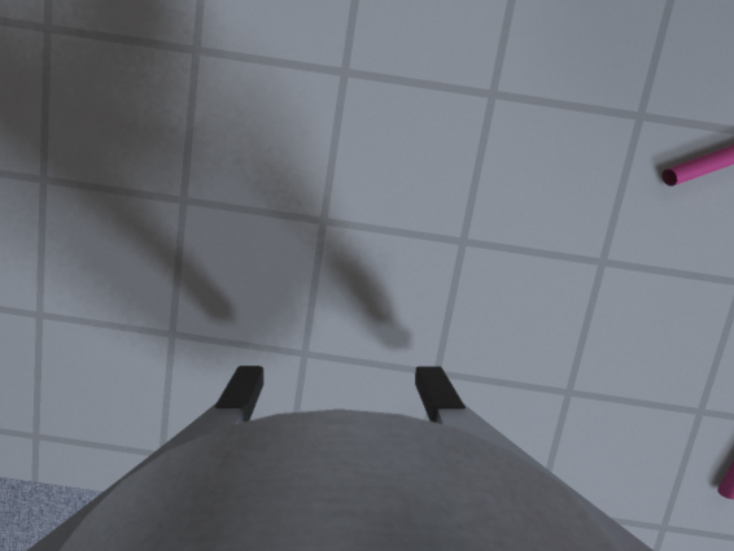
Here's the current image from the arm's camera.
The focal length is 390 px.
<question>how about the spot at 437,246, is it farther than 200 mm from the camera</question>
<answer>no</answer>
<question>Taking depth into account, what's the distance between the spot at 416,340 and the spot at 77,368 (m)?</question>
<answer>0.141 m</answer>
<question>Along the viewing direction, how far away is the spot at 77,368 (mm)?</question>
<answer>153 mm</answer>
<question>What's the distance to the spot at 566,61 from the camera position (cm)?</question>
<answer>14.5 cm</answer>
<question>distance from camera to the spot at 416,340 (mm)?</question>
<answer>161 mm</answer>
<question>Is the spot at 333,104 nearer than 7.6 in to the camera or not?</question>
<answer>yes</answer>
